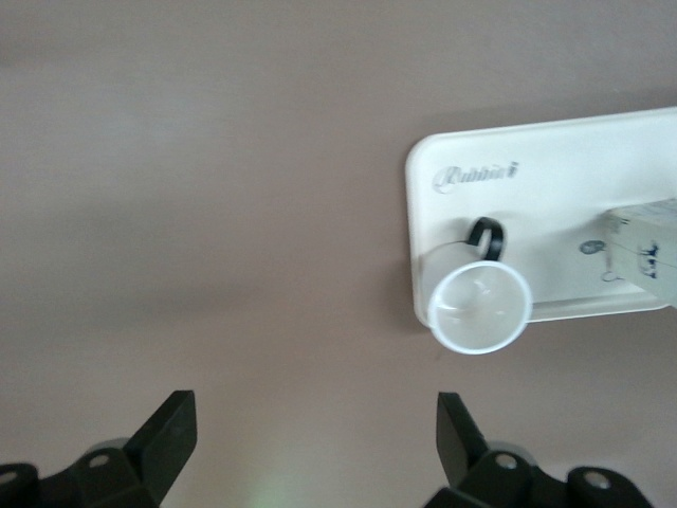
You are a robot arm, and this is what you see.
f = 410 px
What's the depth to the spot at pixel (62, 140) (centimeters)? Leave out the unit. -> 42.2
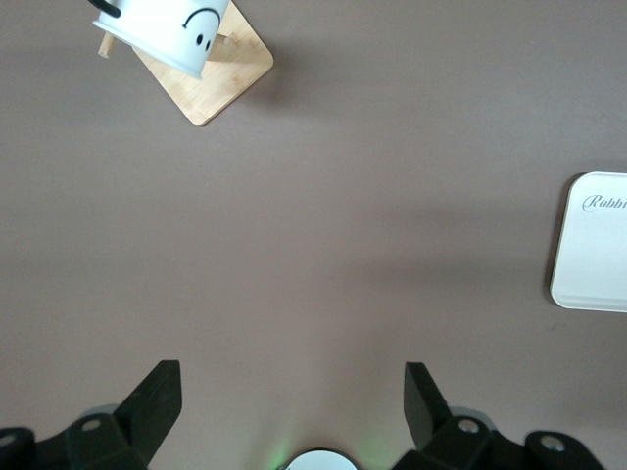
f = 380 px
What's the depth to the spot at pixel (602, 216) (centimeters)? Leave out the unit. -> 58.7
